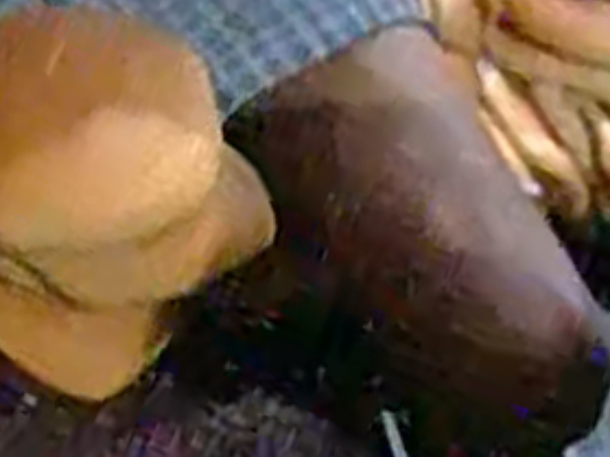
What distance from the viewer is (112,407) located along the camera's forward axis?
70.9 cm

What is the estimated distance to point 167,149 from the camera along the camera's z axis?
71.5cm

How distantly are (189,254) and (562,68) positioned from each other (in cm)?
42.6

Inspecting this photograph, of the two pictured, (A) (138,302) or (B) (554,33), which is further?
(B) (554,33)

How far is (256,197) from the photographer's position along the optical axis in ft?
2.39

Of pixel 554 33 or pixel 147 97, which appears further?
pixel 554 33

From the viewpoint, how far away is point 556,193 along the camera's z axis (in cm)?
101.6

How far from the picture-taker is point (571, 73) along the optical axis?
1.05 metres

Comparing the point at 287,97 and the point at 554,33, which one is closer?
the point at 287,97

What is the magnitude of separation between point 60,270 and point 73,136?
0.210 ft

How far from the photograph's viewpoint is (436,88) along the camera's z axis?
76.9 centimetres

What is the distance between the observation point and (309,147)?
0.76 m

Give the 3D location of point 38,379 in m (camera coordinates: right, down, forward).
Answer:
(-0.125, 0.072, 0.704)

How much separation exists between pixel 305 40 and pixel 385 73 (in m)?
0.04

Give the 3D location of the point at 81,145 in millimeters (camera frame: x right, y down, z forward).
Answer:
(-106, -39, 710)

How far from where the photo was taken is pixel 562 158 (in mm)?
1010

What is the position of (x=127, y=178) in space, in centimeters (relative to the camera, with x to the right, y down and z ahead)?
(-8.4, -2.4, 71.3)

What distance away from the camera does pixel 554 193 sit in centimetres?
101.5

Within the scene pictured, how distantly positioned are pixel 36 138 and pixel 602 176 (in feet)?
1.52

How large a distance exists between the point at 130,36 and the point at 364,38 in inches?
4.85

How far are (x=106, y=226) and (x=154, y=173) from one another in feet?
0.11
